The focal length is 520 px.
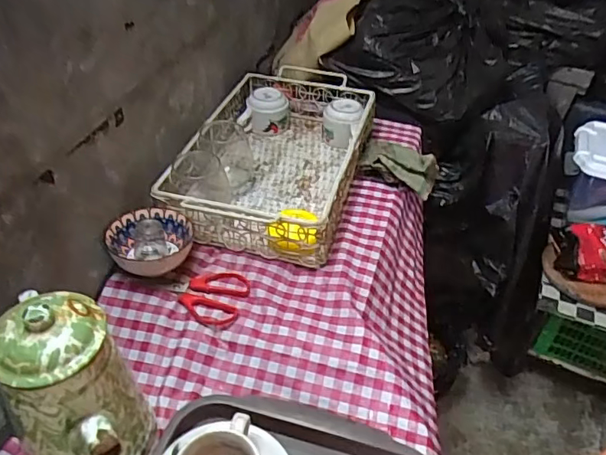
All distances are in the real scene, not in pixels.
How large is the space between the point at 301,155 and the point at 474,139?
1.250 feet

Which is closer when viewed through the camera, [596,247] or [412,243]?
[412,243]

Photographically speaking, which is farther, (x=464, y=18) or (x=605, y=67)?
(x=605, y=67)

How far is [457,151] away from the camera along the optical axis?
1055 mm

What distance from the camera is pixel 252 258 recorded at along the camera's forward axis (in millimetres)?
715

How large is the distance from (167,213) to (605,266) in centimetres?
94.8

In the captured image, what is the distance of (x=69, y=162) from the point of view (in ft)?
1.869

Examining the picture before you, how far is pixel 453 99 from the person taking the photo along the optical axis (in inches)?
41.00

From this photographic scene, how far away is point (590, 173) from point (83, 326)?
1.160 m

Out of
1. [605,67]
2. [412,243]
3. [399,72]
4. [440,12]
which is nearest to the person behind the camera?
[412,243]

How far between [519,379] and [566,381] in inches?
4.92

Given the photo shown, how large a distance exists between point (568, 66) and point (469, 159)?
1.754ft

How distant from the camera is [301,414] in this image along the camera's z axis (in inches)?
22.64

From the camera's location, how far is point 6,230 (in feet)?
1.655

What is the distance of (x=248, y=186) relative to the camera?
2.705ft

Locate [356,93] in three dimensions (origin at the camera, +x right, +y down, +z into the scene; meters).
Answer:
(0.094, -0.236, 0.922)

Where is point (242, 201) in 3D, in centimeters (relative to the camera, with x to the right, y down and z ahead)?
(-9.2, -3.9, 80.0)

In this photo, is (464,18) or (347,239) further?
(464,18)

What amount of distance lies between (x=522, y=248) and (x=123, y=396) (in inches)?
35.63

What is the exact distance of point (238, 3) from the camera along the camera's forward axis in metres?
0.901

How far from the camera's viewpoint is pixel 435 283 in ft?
4.211

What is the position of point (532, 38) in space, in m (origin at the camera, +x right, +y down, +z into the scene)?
(0.599, -0.492, 1.357)

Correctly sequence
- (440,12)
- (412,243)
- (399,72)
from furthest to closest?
(440,12) > (399,72) > (412,243)
